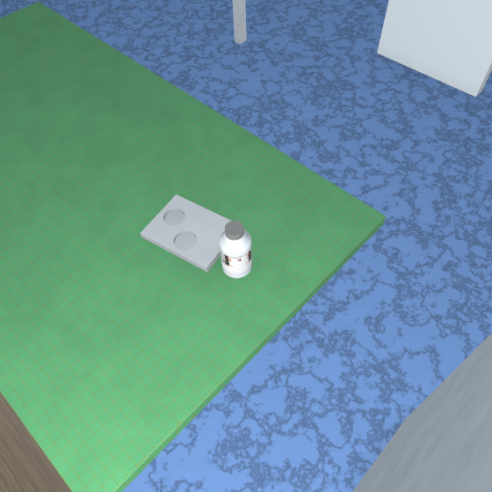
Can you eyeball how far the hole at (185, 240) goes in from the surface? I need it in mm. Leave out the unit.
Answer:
7
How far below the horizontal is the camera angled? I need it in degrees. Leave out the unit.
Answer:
55
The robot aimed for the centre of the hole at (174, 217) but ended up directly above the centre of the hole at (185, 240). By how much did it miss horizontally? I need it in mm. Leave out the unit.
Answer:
60
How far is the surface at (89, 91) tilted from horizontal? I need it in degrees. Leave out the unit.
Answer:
0
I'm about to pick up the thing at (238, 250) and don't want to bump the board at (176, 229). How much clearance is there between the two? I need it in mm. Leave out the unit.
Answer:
10
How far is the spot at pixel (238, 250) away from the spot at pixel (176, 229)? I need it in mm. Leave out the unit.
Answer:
165
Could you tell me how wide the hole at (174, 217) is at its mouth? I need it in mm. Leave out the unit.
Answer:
41
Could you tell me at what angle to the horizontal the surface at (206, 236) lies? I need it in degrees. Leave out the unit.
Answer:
0
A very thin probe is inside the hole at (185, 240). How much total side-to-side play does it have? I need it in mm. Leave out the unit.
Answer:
42
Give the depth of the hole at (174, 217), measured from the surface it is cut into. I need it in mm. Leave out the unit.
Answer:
8
